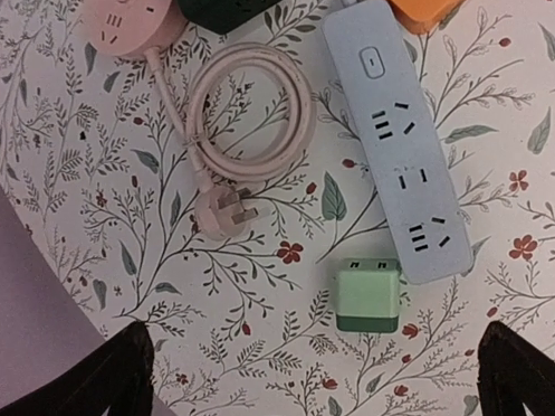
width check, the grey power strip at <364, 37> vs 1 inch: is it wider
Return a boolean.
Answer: True
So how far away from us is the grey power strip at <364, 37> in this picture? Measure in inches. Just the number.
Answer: 8.5
